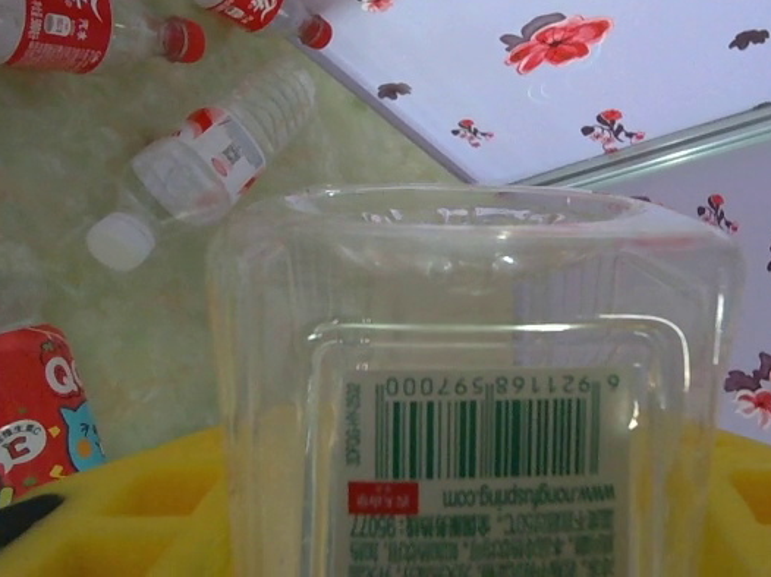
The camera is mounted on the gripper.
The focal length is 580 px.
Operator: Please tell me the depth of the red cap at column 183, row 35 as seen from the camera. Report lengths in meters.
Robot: 0.399 m
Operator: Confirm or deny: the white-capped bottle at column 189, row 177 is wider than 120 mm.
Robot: nope
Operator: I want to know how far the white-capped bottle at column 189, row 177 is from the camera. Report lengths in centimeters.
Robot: 36.5 cm
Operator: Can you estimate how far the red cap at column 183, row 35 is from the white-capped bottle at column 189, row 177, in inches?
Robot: 4.3 in
